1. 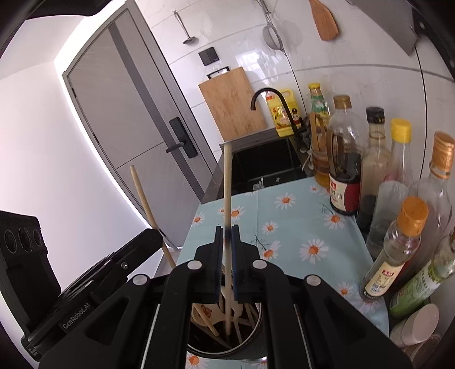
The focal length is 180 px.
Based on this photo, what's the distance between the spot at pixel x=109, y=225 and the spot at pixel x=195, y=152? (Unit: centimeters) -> 97.2 cm.
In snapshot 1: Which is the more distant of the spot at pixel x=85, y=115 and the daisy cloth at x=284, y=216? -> The spot at pixel x=85, y=115.
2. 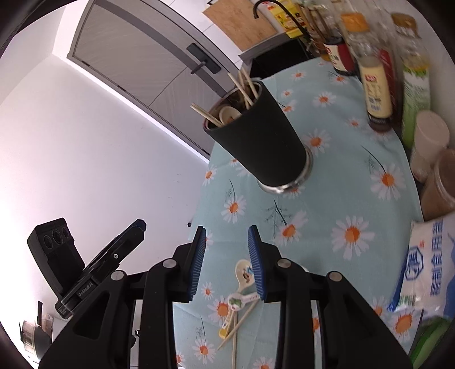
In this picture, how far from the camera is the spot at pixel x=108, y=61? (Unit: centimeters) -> 88.7 cm.
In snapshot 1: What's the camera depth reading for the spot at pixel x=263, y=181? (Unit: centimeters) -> 88.7 cm.
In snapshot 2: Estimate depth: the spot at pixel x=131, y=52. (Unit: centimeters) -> 85.1 cm.
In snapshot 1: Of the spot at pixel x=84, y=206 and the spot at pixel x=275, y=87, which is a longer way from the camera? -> The spot at pixel x=84, y=206.
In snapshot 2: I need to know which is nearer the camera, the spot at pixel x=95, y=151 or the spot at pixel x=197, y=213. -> The spot at pixel x=197, y=213.
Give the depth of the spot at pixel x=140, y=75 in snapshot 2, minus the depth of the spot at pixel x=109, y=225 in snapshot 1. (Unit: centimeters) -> -15.9 cm.
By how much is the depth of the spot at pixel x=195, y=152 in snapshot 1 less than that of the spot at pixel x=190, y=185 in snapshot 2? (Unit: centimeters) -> 70.5 cm.
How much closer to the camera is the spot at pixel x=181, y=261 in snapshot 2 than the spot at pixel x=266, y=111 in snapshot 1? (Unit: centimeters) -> 76.0 cm.
